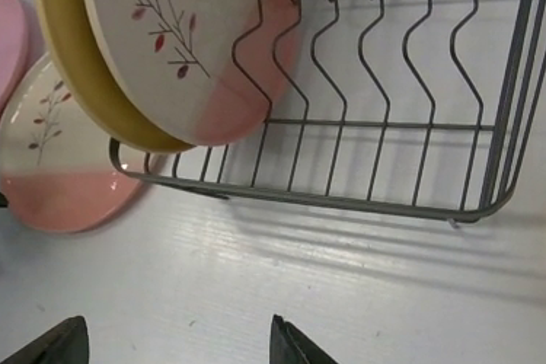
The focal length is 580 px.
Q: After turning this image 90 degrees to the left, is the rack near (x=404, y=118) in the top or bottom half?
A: top
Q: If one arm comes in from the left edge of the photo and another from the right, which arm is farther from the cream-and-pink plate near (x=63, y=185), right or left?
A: right
